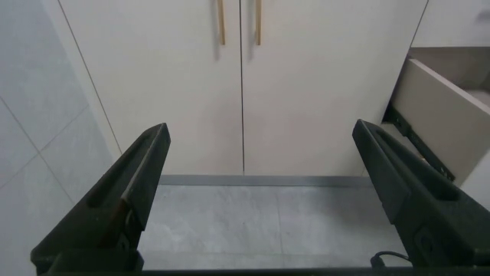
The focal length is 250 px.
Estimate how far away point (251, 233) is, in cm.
83.4
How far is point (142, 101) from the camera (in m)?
0.705
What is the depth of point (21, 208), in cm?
50.8
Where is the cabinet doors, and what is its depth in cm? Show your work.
Location: (245, 77)
Endpoints: (243, 87), (393, 87)
Span in the image = 393 - 243 = 150 px
Physical span ~ 40.0 cm
Distance from the camera = focal length * physical span / span in the image = 250 * 40.0 / 150 = 66.7 cm
